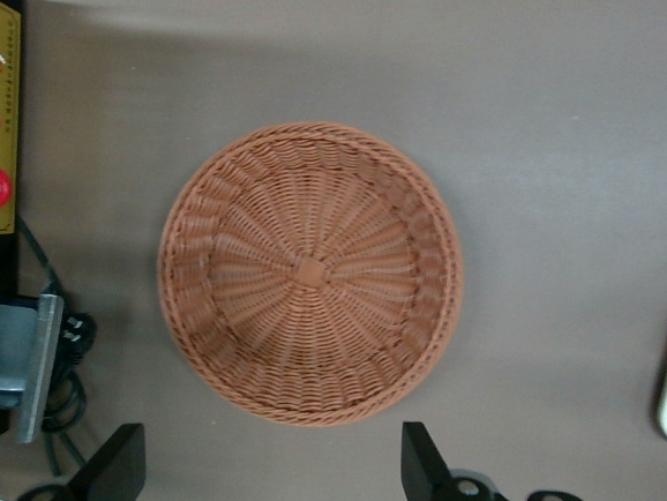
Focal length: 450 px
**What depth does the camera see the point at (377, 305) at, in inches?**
about 18.2 in

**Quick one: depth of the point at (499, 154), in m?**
about 0.454 m

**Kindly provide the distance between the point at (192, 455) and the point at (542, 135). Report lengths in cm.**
about 51.4 cm

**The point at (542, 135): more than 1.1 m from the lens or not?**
nope

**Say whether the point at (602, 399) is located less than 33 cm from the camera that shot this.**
nope

